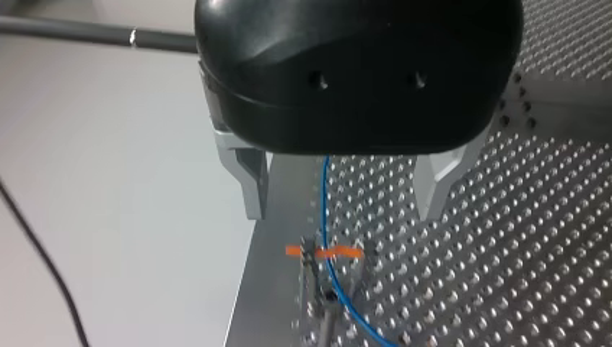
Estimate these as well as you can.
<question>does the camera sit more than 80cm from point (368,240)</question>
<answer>no</answer>
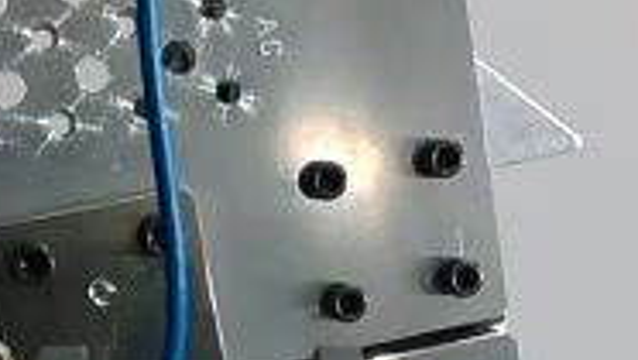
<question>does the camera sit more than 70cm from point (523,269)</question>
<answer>no</answer>
